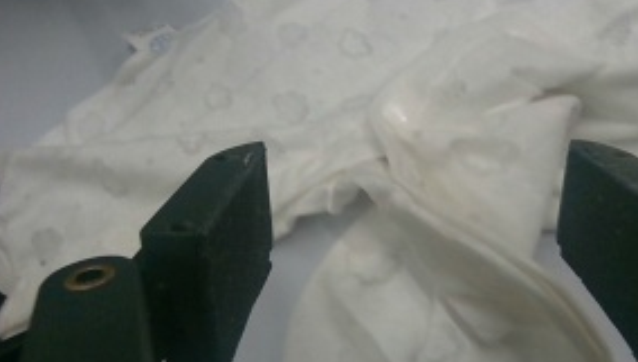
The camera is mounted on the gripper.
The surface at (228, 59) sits 22.8 cm from the camera.
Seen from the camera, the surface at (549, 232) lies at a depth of 13.6 cm.
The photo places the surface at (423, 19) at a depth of 19.2 cm.
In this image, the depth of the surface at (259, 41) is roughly 22.5 cm.
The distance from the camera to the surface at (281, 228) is 17.7 cm.
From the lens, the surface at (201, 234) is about 7.3 cm away.
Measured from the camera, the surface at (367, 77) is 19.7 cm away.
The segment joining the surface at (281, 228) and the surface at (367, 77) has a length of 7.0 cm.
